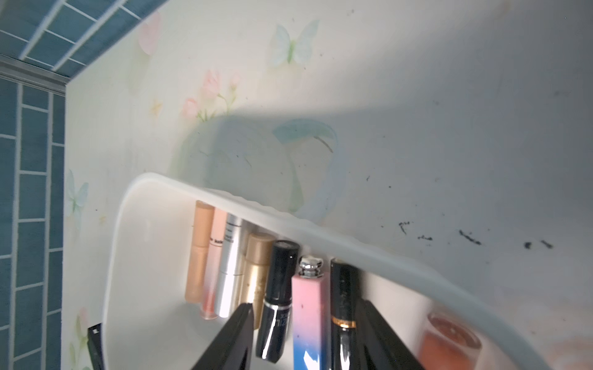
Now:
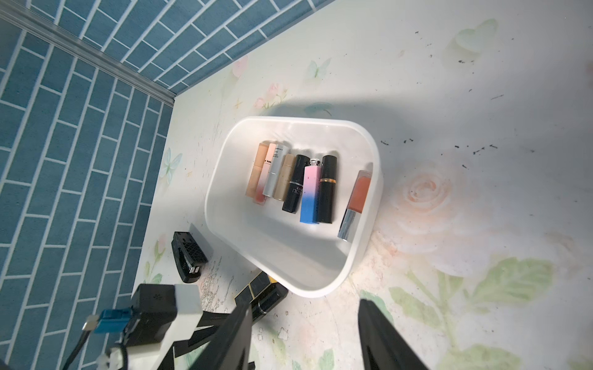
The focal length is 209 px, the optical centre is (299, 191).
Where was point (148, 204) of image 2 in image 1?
[60, 250]
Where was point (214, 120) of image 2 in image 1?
[125, 131]
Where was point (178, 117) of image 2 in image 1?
[77, 119]
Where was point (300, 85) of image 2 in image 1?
[261, 78]
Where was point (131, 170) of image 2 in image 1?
[18, 208]
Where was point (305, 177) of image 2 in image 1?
[296, 300]
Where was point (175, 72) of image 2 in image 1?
[51, 44]
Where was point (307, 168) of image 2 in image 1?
[296, 282]
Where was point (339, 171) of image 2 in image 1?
[360, 283]
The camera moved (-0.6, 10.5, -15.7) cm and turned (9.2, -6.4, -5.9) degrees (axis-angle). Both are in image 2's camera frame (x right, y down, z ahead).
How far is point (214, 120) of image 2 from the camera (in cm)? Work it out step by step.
Match in image 1: (125, 131)
Lens distortion: small
Corrected for the turn = (125, 131) rotated by (-9.2, 6.4, 5.9) degrees = (171, 155)
Shift in x = 171 - 214 = -43 px
Pixels from centre = 171 - 299 = -128 px
Depth = (focal length · move right - pixels from centre · move ahead) / shift = (209 · (-0.6) - (-128) · (-15.7)) / (-43) = (-125.4 - 2009.6) / (-43) = -2135 / (-43) = 49.7 cm
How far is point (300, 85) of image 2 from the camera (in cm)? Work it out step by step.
Match in image 1: (261, 78)
Lens distortion: small, but non-square pixels can throw off triangulation
Estimated depth ≈ 35.4 cm
